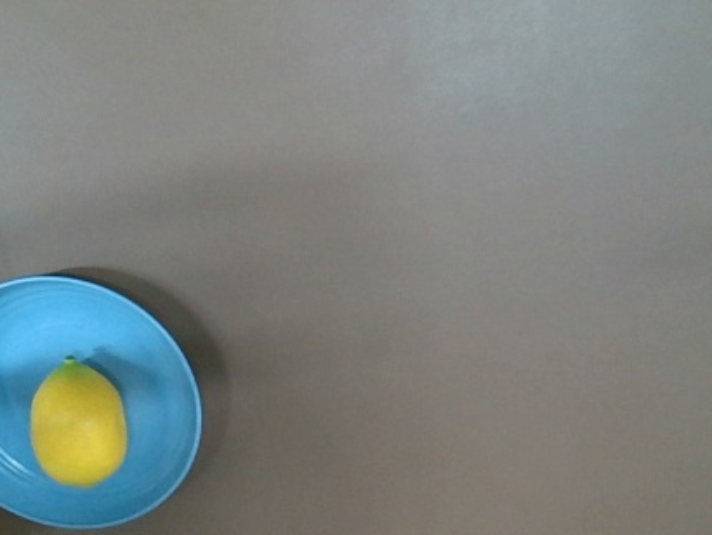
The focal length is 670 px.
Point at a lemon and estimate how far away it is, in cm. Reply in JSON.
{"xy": [80, 431], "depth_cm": 44.4}
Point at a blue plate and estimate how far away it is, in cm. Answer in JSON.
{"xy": [18, 329], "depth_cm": 47.9}
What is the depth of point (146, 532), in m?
0.539
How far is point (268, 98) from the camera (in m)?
0.442
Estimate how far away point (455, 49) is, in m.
0.431
